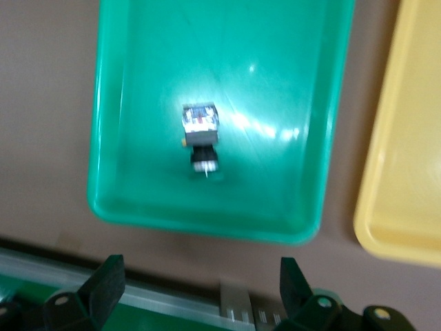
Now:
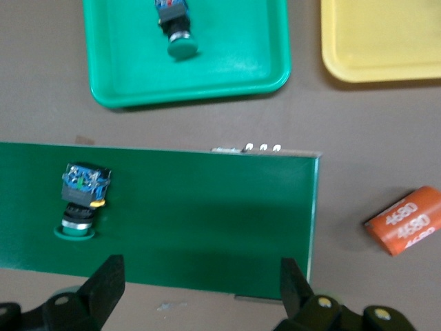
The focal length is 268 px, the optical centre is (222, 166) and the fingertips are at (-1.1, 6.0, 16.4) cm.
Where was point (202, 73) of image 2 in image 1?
[220, 206]
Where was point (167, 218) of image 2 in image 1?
out of view
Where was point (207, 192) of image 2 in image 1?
out of view
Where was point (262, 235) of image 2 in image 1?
out of view
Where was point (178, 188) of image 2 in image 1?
out of view
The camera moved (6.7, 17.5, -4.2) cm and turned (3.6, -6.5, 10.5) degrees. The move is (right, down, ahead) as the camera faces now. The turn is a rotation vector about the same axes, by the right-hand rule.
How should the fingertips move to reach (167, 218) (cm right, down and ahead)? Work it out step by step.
Same point in image 1: out of view, so can't triangulate
Depth: about 28.6 cm
Right of the camera = (x - centre x) * depth / focal length = (167 - 222) * 28.6 / 268 = -5.9 cm
Down from the camera = (y - centre y) * depth / focal length = (218 - 166) * 28.6 / 268 = 5.5 cm
Offset = (right, down, depth) - fingertips = (-5.9, 5.5, 28.6) - (-1.1, 6.0, 16.4) = (-4.8, -0.5, 12.2) cm
If I closed now, would that point be between the fingertips? no
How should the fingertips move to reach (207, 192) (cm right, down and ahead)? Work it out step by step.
Same point in image 1: out of view, so can't triangulate
Depth: about 28.0 cm
Right of the camera = (x - centre x) * depth / focal length = (207 - 222) * 28.0 / 268 = -1.6 cm
Down from the camera = (y - centre y) * depth / focal length = (192 - 166) * 28.0 / 268 = 2.7 cm
Offset = (right, down, depth) - fingertips = (-1.6, 2.7, 28.0) - (-1.1, 6.0, 16.4) = (-0.5, -3.3, 11.6) cm
If I closed now, would that point be between the fingertips? no
